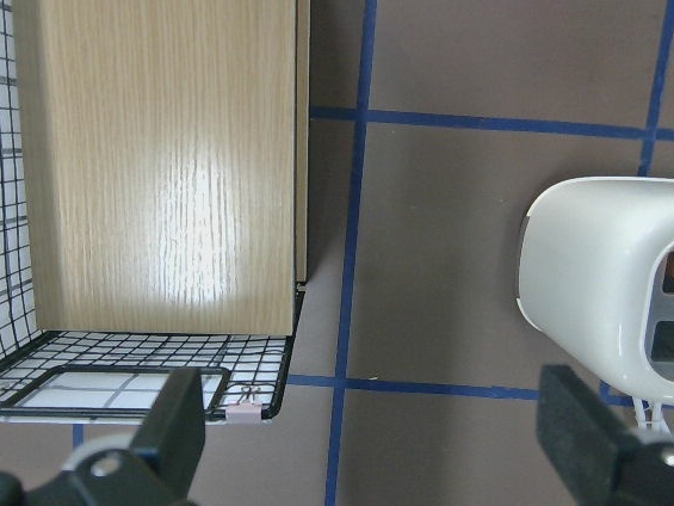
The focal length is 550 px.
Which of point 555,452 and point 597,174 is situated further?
point 597,174

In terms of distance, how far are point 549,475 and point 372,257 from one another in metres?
0.258

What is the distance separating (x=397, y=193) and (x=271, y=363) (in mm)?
183

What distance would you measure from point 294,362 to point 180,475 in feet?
1.241

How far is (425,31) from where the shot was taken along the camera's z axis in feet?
1.503

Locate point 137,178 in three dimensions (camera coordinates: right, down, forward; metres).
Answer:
(-0.140, -0.053, 0.385)

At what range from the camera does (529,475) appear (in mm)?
509

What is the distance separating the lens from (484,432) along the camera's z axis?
504mm

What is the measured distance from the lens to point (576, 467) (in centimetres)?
12.3

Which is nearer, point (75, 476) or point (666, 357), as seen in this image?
point (75, 476)

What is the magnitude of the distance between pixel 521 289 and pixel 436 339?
0.280 feet

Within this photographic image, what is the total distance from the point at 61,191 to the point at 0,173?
2.18 inches

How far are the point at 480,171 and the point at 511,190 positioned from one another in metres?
0.031

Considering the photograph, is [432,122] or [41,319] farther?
[432,122]

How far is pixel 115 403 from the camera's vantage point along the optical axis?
1.104 ft

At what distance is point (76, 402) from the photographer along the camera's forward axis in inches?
13.29

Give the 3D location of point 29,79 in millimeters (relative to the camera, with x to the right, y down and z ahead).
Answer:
(-216, -122, 380)

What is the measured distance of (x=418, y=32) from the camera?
458 millimetres

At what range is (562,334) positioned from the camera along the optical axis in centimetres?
39.9

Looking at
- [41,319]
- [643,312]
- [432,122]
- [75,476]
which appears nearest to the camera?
[75,476]

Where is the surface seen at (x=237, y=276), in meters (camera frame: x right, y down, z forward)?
(-0.073, 0.017, 0.406)

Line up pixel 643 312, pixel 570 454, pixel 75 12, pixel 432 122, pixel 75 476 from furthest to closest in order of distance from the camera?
pixel 432 122, pixel 75 12, pixel 643 312, pixel 570 454, pixel 75 476

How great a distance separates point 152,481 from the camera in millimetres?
92
